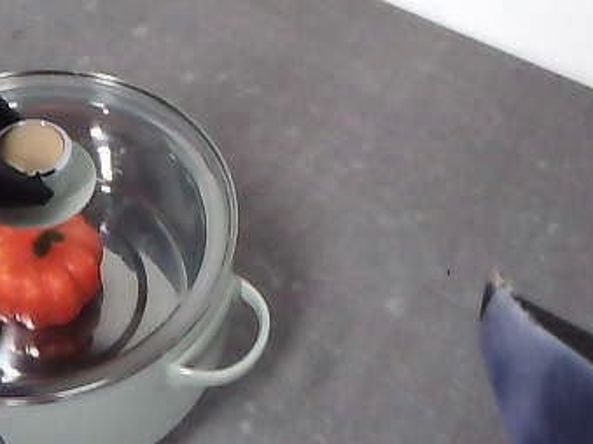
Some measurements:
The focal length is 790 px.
If the gripper moves 140 millimeters in the direction it points, is it still short of the pumpkin, or not?
yep

The pumpkin - right of the hand or not?
nope

